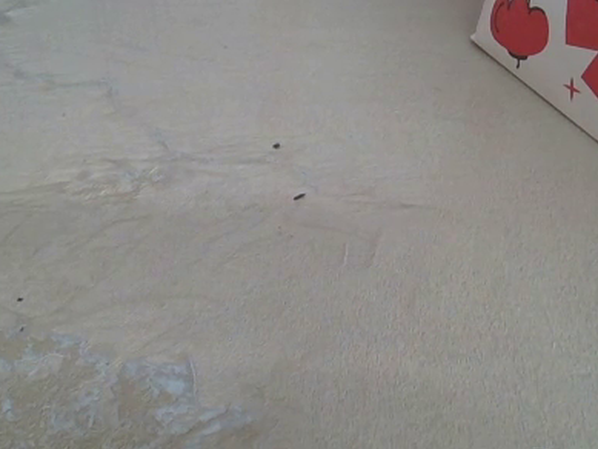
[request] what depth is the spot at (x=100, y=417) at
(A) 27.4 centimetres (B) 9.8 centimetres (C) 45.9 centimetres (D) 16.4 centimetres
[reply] (D)
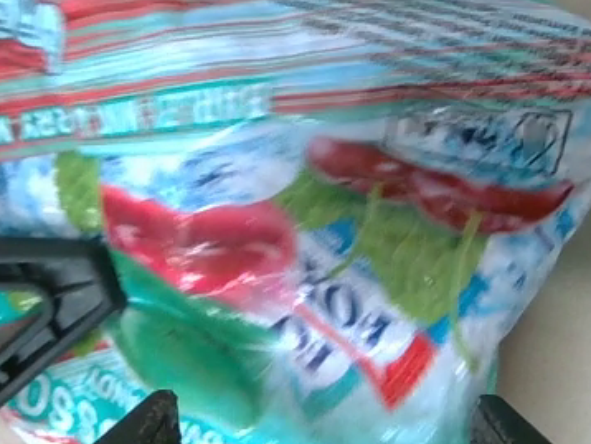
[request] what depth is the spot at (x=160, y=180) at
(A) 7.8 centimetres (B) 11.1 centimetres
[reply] (B)
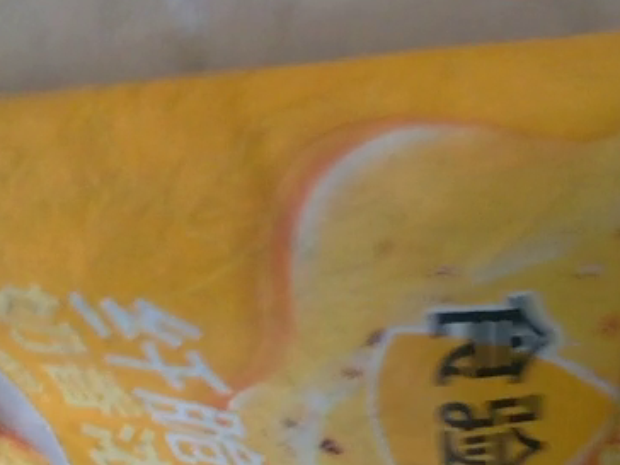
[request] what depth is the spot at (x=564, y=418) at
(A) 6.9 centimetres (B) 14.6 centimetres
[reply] (A)
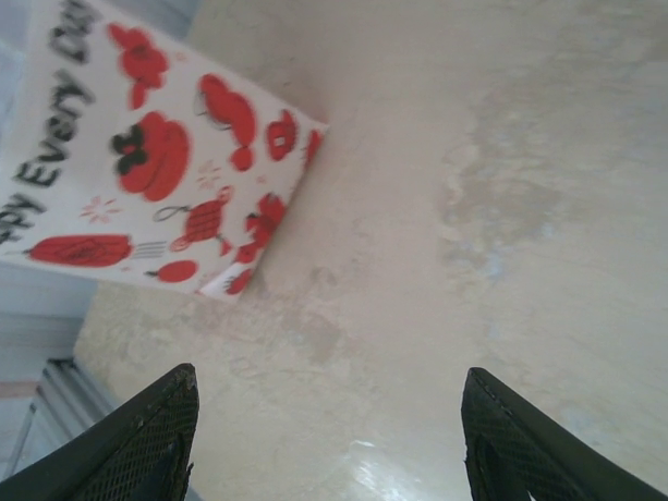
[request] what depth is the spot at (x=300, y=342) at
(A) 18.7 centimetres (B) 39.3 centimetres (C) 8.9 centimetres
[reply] (B)
